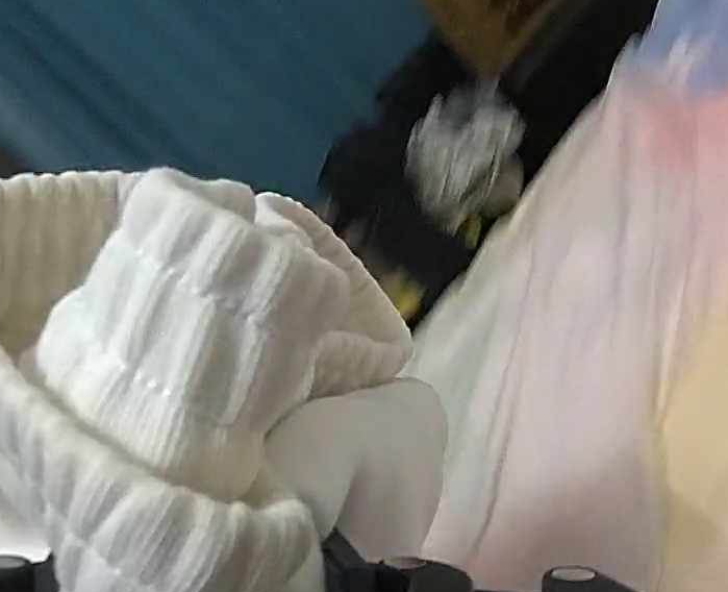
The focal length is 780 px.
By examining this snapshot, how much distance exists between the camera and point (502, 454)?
21.52 inches

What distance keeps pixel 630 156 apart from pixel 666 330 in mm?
225

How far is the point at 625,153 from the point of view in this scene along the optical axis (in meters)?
0.690

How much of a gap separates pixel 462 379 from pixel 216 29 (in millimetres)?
1390

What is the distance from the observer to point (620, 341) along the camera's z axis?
542mm

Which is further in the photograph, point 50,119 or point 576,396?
point 50,119

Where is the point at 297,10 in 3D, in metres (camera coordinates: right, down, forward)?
(-0.142, -0.703, 1.832)

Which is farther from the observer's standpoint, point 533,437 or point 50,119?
point 50,119

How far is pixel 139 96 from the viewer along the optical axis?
169.5 centimetres

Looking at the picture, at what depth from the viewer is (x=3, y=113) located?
5.040 feet

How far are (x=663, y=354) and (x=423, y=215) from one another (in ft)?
2.932

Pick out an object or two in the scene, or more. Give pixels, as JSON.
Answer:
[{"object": "white sweatshirt", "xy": [172, 364]}]

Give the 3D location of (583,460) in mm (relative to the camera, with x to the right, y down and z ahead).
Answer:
(148, 104, 492)

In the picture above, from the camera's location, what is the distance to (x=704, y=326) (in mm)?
489

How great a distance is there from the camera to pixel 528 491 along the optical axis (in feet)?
1.653

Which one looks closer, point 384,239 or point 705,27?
point 705,27

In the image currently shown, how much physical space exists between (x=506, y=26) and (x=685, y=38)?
1049mm

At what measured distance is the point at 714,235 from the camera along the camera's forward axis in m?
0.536
